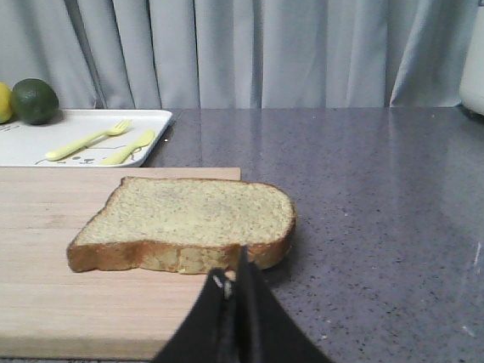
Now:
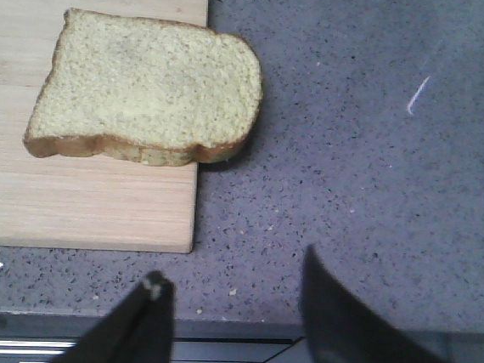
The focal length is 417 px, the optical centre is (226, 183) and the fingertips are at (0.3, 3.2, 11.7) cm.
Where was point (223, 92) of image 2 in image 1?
[257, 213]
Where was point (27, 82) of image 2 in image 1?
[79, 226]
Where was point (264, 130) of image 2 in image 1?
[302, 259]
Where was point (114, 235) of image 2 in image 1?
[143, 330]
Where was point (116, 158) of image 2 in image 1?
[154, 269]
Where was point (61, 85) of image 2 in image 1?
[110, 214]
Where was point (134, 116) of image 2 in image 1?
[174, 228]
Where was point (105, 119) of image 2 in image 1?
[147, 231]
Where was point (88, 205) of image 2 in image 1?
[120, 306]
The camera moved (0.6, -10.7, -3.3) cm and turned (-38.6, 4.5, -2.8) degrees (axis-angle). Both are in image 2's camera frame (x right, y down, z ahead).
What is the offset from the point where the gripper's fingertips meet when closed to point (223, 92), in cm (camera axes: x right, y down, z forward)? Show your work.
Match in image 1: (257, 213)
Lens distortion: small
Corrected for the turn = (257, 213) rotated by (38.6, -4.5, 2.8) degrees = (232, -102)
Disparity in y = -102 - 92 = -194 px
Pixels from centre = -102 - 183 = -285 px
Depth = (focal length × move down - pixels from centre × move ahead) / disparity = (417 × (-10.7) - (-285) × (-3.3)) / (-194) = (-4461.9 - 940.5) / (-194) = -5402.4 / (-194) = 27.8 cm
Right of the camera = (x - centre x) × depth / focal length = (223 - 226) × 27.8 / 417 = -0.2 cm
Down from the camera = (y - centre y) × depth / focal length = (92 - 183) × 27.8 / 417 = -6.1 cm
Offset = (right, down, depth) - fingertips = (-0.2, -6.1, 27.8) - (0.3, 3.2, 11.7) = (-0.5, -9.3, 16.1) cm
Is that point where the fingertips would close? no
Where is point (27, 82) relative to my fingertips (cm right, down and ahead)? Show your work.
Match in image 1: (79, 226)
Lens distortion: small
Corrected for the turn = (79, 226) rotated by (38.6, -4.5, 2.8) degrees = (13, -100)
Disparity in y = -100 - 82 = -182 px
Pixels from centre = -100 - 183 = -283 px
Depth = (focal length × move down - pixels from centre × move ahead) / disparity = (417 × (-10.7) - (-283) × (-3.3)) / (-182) = (-4461.9 - 933.9) / (-182) = -5395.8 / (-182) = 29.6 cm
Right of the camera = (x - centre x) × depth / focal length = (27 - 226) × 29.6 / 417 = -14.1 cm
Down from the camera = (y - centre y) × depth / focal length = (82 - 183) × 29.6 / 417 = -7.2 cm
Offset = (right, down, depth) - fingertips = (-14.1, -7.2, 29.6) - (0.3, 3.2, 11.7) = (-14.4, -10.4, 17.9) cm
Is that point where the fingertips would close? no
